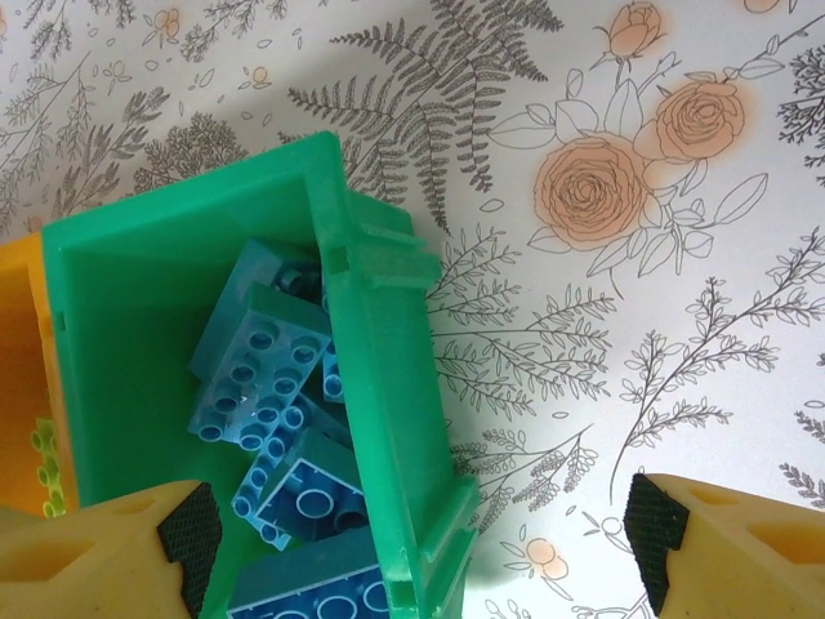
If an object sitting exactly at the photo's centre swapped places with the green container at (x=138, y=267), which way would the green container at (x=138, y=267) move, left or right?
Right
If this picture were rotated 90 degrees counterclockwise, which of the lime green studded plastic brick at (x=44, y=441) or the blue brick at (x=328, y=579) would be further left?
The lime green studded plastic brick
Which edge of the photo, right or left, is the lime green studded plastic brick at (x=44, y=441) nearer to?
Left
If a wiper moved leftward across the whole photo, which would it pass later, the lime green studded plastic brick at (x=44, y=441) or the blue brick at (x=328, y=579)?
The lime green studded plastic brick
